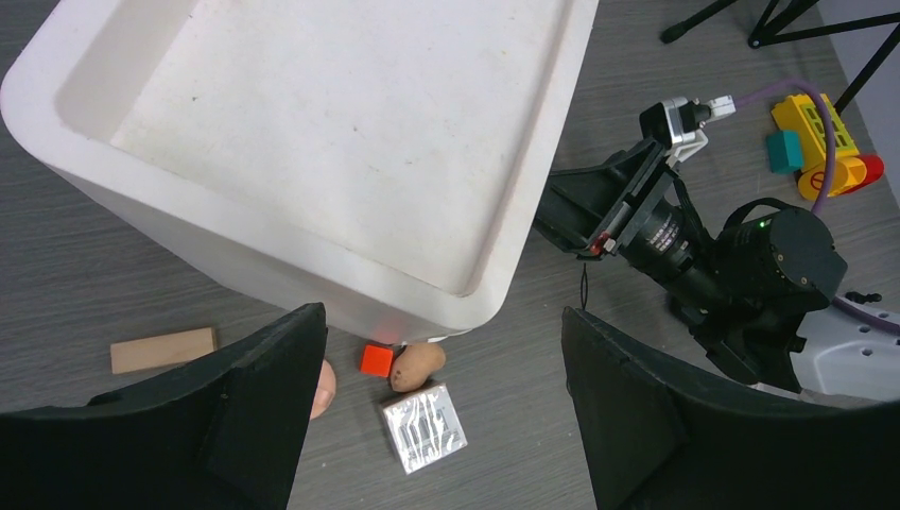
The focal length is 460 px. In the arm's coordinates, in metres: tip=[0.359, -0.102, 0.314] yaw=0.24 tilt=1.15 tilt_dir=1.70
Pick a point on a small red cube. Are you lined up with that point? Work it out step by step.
Small red cube: at (376, 361)
Going straight down, the gripper lands at: (370, 357)
Gap right in the picture ≈ 0.005 m
Gap up in the picture ≈ -0.003 m
Picture right, in the arm's axes = (cos(yaw), sin(yaw)) = (cos(0.24), sin(0.24)) = (0.971, 0.238)
Picture up, in the arm's axes = (-sin(yaw), cos(yaw)) = (-0.238, 0.971)
Move = gap right × picture right + gap up × picture up = 0.005 × (0.971, 0.238) + (-0.003) × (-0.238, 0.971) = (0.006, -0.002) m
Target = tip + move = (0.359, -0.102) + (0.006, -0.002) = (0.365, -0.104) m
Distance to move = √(0.006² + (-0.002)²) = 0.006 m
Lined up (within 0.02 m)? 0.006 < 0.02, so yes
